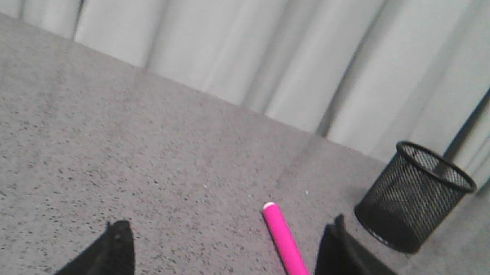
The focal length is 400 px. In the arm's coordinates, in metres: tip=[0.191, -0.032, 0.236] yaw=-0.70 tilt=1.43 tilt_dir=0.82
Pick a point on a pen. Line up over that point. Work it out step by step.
Pen: at (288, 255)
Going straight down, the gripper lands: below the picture
Gap right in the picture ≈ 0.105 m
Gap up in the picture ≈ 0.158 m
Picture right, in the arm's axes = (cos(yaw), sin(yaw)) = (cos(-0.70), sin(-0.70)) = (0.765, -0.644)
Picture up, in the arm's axes = (-sin(yaw), cos(yaw)) = (0.644, 0.765)
Move = gap right × picture right + gap up × picture up = 0.105 × (0.765, -0.644) + 0.158 × (0.644, 0.765) = (0.182, 0.053) m
Goal = tip + move = (0.191, -0.032) + (0.182, 0.053) = (0.373, 0.021) m
Length of the move = √(0.182² + 0.053²) = 0.190 m
Lined up to begin with (within 0.02 m)? 0.190 ≥ 0.02, so no
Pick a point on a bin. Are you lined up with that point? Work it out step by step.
Bin: at (412, 207)
Going straight down, the gripper lands: below the picture
Gap right in the picture ≈ 0.240 m
Gap up in the picture ≈ 0.238 m
Picture right, in the arm's axes = (cos(yaw), sin(yaw)) = (cos(-0.70), sin(-0.70)) = (0.765, -0.644)
Picture up, in the arm's axes = (-sin(yaw), cos(yaw)) = (0.644, 0.765)
Move = gap right × picture right + gap up × picture up = 0.240 × (0.765, -0.644) + 0.238 × (0.644, 0.765) = (0.337, 0.028) m
Goal = tip + move = (0.191, -0.032) + (0.337, 0.028) = (0.528, -0.004) m
Length of the move = √(0.337² + 0.028²) = 0.338 m
Lined up (within 0.02 m)? 0.338 ≥ 0.02, so no
